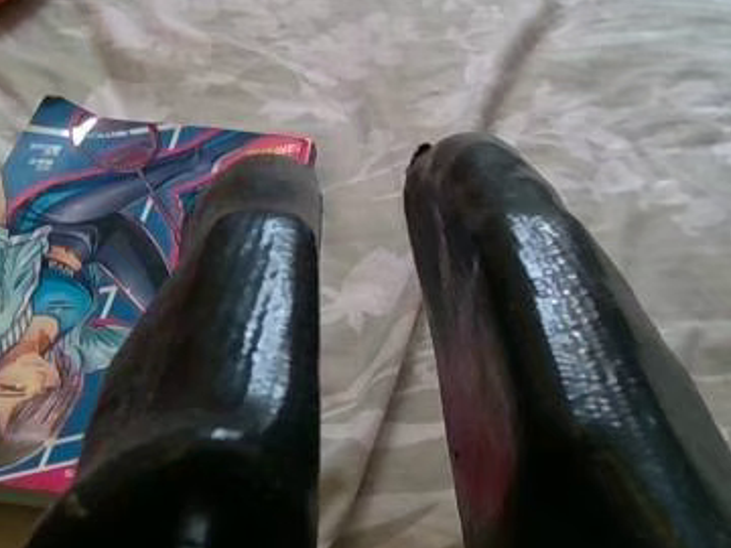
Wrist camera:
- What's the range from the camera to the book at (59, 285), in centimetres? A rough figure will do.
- The camera is 35 cm from the book at (59, 285).
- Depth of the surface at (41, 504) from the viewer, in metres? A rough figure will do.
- The depth is 0.29 m.
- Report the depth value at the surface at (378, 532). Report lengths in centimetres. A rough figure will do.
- That's 30 cm.
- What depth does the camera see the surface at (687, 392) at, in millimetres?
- The depth is 69 mm.
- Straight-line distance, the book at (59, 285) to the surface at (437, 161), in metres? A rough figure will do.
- Straight line: 0.29 m.
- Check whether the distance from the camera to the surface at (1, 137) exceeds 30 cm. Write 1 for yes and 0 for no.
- 1
